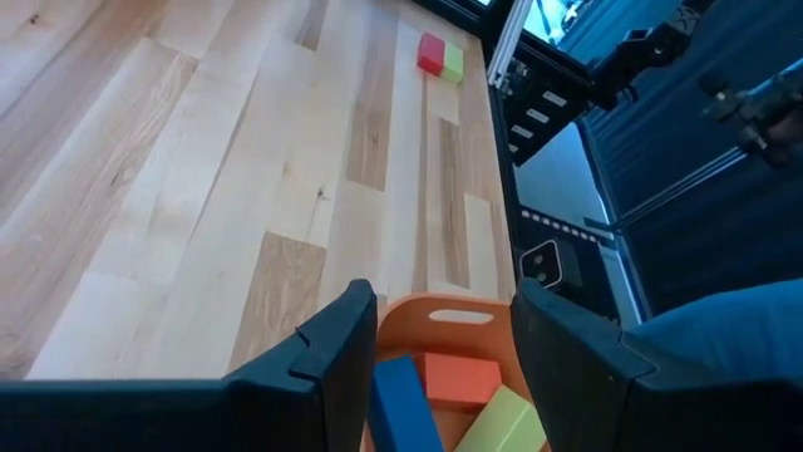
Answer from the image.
Question: If the orange block @ x=461, y=381 had to go to where the red block @ x=430, y=45 is, what would the move be in the camera's left/right, up/down and forward/back directions?
Answer: Left: 4 millimetres, up: 332 millimetres and forward: 244 millimetres.

Question: Would carrying the green block @ x=506, y=431 to the red block @ x=430, y=45 move it farther from the camera or closer to the camera?
Answer: Farther.

Question: Is the orange block @ x=461, y=381 too wide to fit between gripper fingers opened all the way to 70 millimetres?
Answer: Nope.

Question: Tell me whether the red block @ x=430, y=45 needs to go down or up in the image to reach the green block @ x=506, y=431.
Answer: Down.

